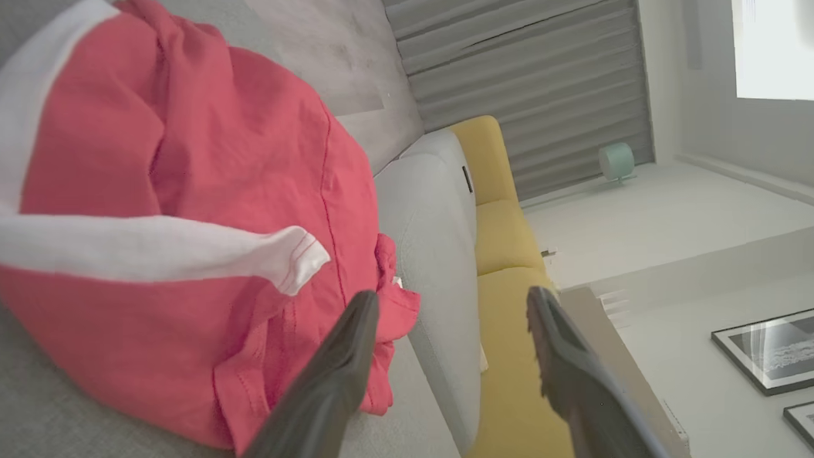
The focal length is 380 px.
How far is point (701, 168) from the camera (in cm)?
314.8
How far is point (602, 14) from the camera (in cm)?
317.9
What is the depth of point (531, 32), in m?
3.249
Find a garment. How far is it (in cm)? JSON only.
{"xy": [187, 165], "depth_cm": 13.7}
